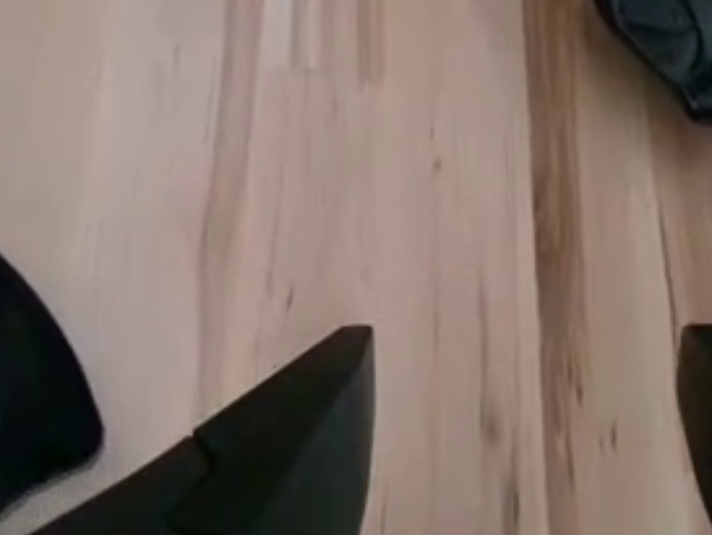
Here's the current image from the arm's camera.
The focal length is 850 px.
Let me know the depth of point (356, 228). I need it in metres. 0.251 m.
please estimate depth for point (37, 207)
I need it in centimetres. It's roughly 23.8 cm from the lens.
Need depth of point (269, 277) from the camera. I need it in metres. Around 0.243 m.
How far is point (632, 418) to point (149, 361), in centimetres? Straight line: 13.8 cm.
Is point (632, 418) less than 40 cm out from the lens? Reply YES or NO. YES
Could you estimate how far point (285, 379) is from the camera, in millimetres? The depth is 90 mm.
